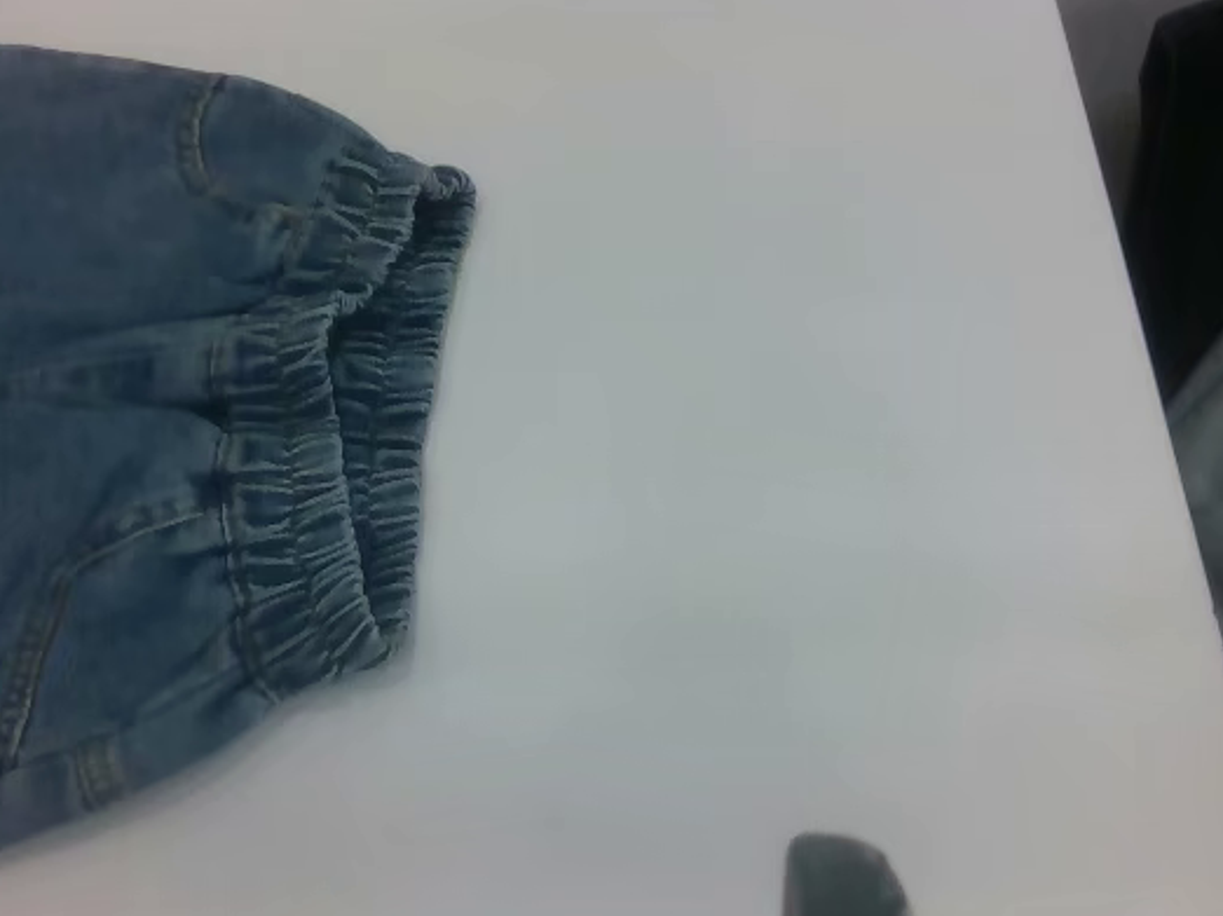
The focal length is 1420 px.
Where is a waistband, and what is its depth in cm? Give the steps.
Pixel: (343, 425)
Endpoints: (226, 403), (423, 434)
Size in pixels = √((423 - 226)² + (434 - 403)²) = 199 px
Real size ≈ 7.2 cm
Distance from the camera = focal length × real size / size in pixels = 1420 × 7.2 / 199 = 51.4 cm
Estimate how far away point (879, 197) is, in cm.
54.3
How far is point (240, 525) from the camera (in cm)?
47.4
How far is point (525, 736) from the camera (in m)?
0.437
